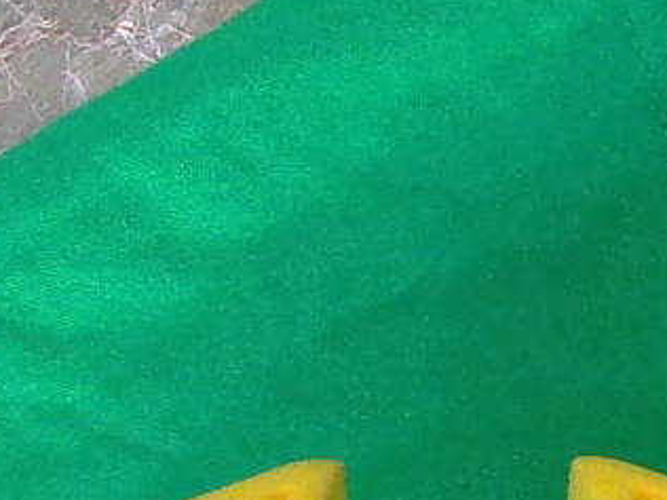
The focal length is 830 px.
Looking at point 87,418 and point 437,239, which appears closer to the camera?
point 437,239

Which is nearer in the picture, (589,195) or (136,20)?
(589,195)

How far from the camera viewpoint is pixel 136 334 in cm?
15.7

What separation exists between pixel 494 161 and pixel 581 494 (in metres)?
0.064

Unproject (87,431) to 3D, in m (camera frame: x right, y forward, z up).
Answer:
(-0.044, 0.161, -0.033)

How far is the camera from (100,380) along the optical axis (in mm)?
160

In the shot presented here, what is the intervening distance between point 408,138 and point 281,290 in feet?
0.113

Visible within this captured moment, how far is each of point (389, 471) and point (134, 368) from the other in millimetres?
50

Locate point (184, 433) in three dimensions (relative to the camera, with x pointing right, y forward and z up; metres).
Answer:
(-0.026, 0.154, -0.032)

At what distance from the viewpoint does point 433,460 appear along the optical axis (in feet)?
0.455

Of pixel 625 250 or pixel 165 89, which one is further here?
pixel 165 89

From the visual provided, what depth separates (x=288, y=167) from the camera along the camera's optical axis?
0.480 feet

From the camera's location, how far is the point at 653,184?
125 millimetres

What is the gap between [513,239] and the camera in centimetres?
13.3

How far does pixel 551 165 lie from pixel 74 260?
0.293ft

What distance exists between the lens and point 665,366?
0.410 ft

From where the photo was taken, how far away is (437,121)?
137 millimetres

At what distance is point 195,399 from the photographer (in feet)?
0.503

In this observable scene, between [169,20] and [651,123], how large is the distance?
88 millimetres

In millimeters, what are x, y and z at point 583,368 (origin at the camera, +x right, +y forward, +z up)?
(40, 130, -19)

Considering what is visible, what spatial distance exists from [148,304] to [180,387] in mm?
16
